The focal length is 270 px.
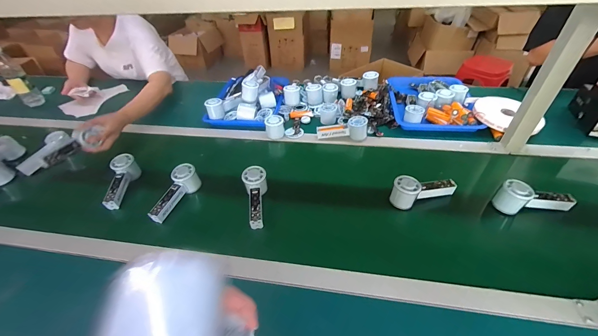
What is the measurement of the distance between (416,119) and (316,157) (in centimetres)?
32.8

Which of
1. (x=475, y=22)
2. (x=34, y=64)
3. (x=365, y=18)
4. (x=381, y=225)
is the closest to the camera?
(x=381, y=225)

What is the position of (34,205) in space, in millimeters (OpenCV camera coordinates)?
(-762, 109, 777)

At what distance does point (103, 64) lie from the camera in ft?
3.419

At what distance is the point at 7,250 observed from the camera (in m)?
0.569

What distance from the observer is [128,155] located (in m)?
0.693

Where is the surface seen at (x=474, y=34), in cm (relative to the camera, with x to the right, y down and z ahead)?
(141.4, -107.7, 217.5)

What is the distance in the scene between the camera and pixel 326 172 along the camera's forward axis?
905mm

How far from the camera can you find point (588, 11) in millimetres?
510

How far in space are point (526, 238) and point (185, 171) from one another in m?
1.094

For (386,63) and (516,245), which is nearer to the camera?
(516,245)

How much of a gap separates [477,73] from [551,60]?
1559 mm

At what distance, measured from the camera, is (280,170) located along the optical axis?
910mm

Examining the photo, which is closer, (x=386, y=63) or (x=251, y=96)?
(x=251, y=96)

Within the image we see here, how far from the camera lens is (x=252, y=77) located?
0.985 m

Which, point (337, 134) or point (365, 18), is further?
point (365, 18)

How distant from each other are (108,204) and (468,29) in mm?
2673

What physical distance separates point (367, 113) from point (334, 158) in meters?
0.185

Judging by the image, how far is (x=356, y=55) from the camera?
2610 mm

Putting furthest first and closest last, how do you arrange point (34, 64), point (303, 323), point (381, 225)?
point (34, 64) > point (381, 225) > point (303, 323)

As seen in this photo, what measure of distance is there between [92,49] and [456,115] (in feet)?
4.451

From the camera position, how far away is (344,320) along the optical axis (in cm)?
45.3

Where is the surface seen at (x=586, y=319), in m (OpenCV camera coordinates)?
(0.452, 0.238, 0.424)
